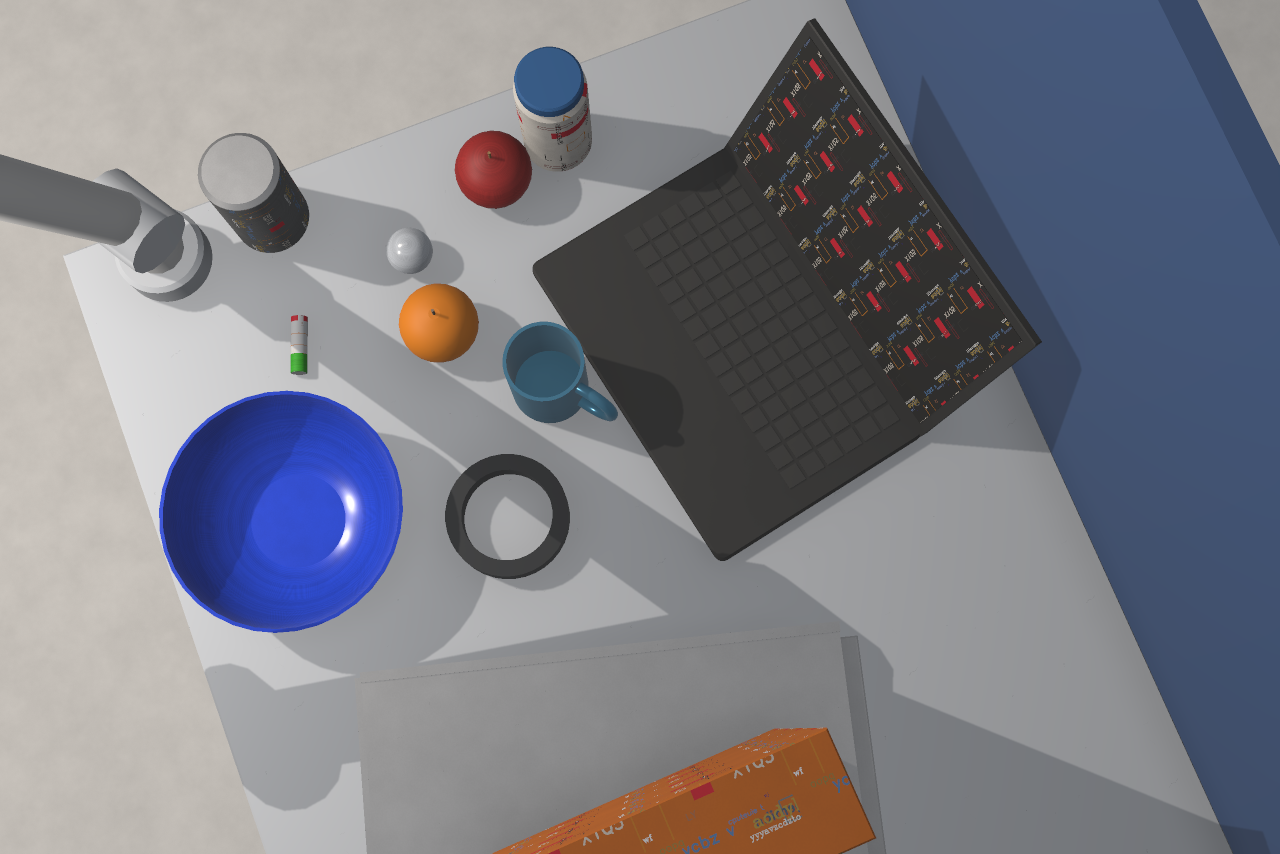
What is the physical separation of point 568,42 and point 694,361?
44.82 inches

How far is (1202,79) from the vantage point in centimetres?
85.3

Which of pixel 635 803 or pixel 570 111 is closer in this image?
pixel 635 803

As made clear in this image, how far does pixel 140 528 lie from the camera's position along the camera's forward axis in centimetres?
220.6

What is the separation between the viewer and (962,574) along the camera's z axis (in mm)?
1317

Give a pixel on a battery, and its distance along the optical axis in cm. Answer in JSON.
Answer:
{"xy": [299, 345], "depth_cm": 134.3}

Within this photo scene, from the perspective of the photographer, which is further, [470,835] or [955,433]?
[955,433]

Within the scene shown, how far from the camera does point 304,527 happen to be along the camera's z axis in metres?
1.323

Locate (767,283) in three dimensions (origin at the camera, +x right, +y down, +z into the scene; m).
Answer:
(0.110, -0.124, 1.352)

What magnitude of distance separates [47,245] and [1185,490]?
175.5 cm

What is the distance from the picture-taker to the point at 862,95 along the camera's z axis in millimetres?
1201

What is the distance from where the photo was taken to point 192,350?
1357 millimetres

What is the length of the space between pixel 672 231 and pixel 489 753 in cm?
56.3

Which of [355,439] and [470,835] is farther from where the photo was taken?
[355,439]

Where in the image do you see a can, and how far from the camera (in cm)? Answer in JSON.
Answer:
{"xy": [253, 192], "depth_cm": 125.6}

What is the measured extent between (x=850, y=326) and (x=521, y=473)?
0.307m

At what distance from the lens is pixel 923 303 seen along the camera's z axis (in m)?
1.247

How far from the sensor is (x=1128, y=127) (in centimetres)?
95.7

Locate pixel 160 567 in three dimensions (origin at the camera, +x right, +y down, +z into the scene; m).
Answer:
(-0.672, 0.197, 2.195)
